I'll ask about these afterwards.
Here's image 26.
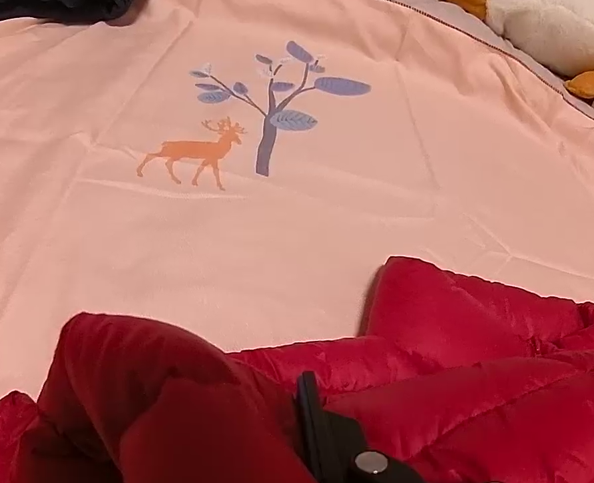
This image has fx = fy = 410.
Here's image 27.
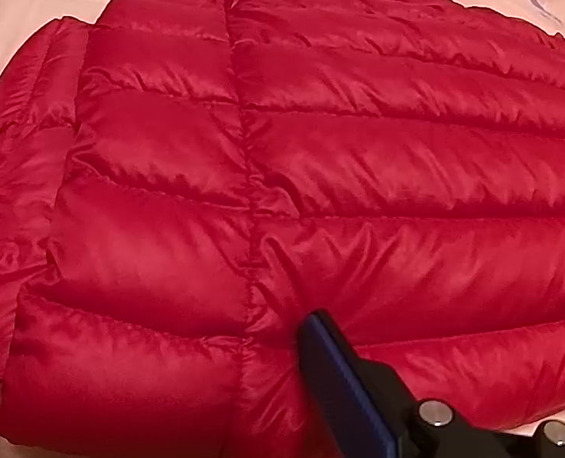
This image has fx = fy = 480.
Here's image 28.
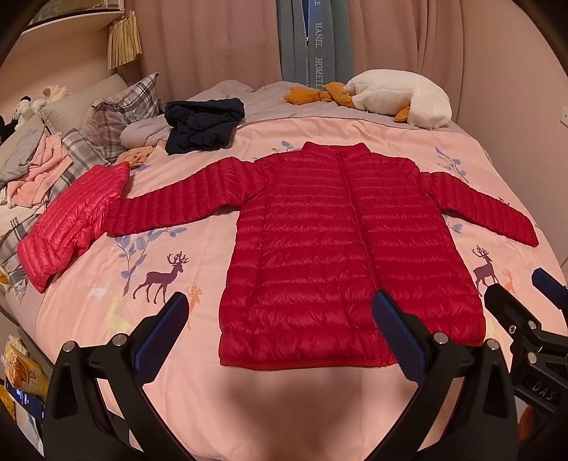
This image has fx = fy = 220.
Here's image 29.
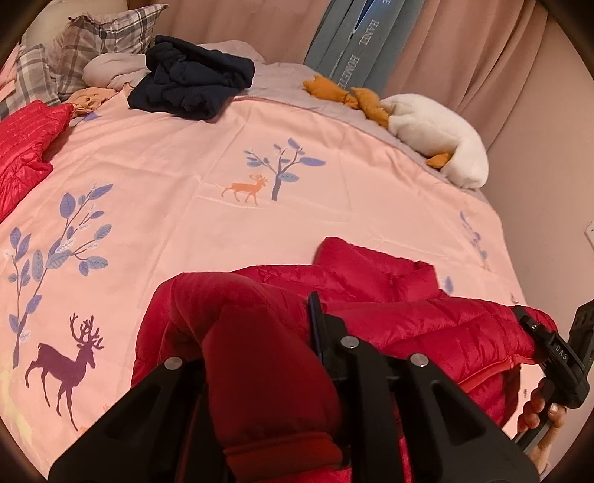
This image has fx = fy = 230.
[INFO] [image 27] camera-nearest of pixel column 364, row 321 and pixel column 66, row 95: Pixel column 364, row 321.
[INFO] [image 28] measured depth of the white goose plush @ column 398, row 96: 64.7 cm.
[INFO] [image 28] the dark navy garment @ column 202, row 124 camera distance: 64.8 cm.
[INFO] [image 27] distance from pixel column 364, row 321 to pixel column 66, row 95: 11.9 cm.
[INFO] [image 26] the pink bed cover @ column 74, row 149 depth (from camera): 23.3 cm.
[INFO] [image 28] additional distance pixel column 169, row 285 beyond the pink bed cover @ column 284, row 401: 12.8 cm.
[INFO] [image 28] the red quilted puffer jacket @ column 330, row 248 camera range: 32.2 cm.
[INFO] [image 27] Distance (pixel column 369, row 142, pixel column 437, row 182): 2.3 cm.
